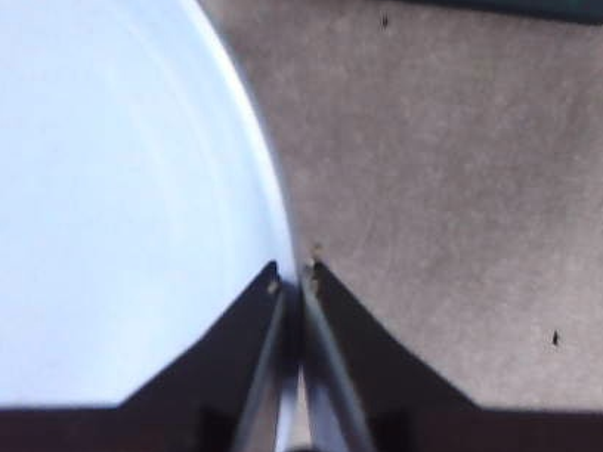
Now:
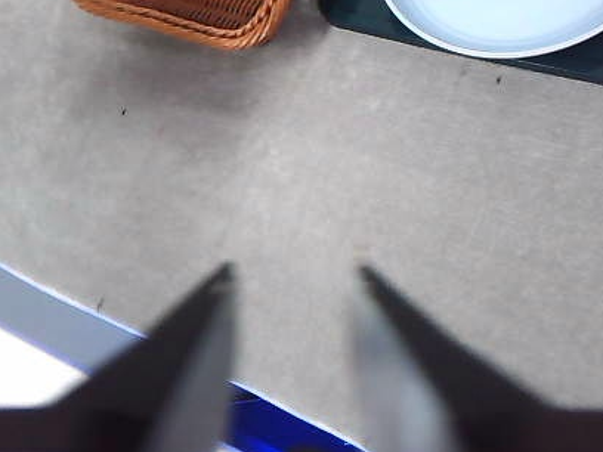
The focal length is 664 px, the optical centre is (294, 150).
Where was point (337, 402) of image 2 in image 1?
out of view
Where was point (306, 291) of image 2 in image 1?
hidden
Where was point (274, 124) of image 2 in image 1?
hidden
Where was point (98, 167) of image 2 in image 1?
out of view
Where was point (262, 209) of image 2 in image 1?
hidden
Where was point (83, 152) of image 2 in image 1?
out of view
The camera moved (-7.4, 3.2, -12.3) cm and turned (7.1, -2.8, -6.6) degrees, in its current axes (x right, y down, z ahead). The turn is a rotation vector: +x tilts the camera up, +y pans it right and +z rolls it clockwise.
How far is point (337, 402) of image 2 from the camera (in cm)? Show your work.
Match in image 1: out of view, so can't triangulate
Depth ≈ 41.7 cm
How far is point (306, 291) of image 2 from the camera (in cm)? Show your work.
Match in image 1: hidden, so can't triangulate
Depth ≈ 45.0 cm
